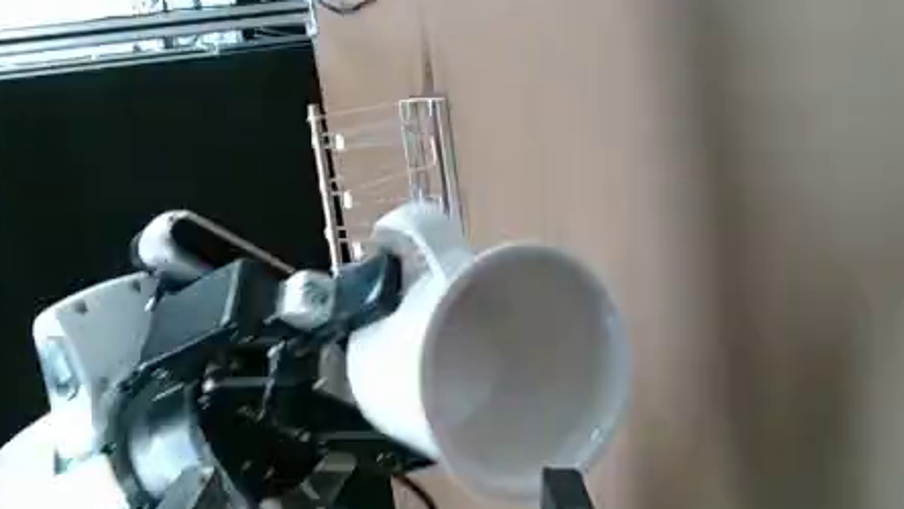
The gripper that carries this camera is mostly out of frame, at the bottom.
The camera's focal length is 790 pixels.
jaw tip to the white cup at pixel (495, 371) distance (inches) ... 5.7
